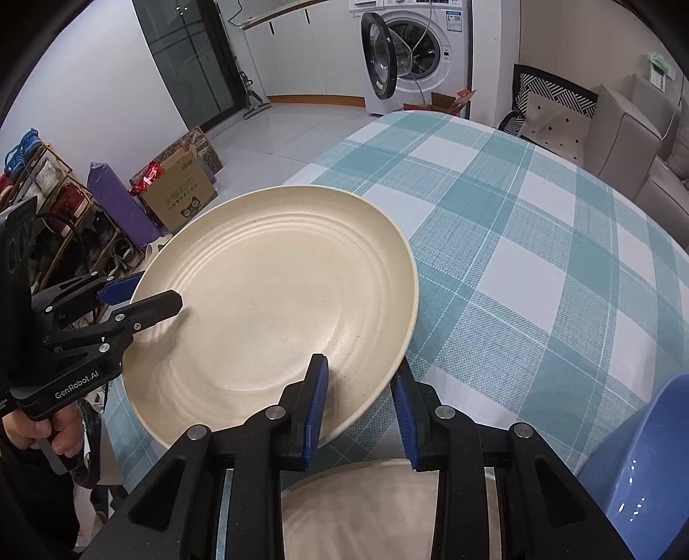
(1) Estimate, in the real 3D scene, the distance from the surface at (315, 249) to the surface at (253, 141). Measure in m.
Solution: 1.757 meters
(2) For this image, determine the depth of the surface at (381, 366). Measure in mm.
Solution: 118 millimeters
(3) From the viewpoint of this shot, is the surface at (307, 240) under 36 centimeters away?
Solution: yes
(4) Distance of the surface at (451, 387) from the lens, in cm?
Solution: 16.9 centimeters
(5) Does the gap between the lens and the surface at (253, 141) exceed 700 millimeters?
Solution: yes
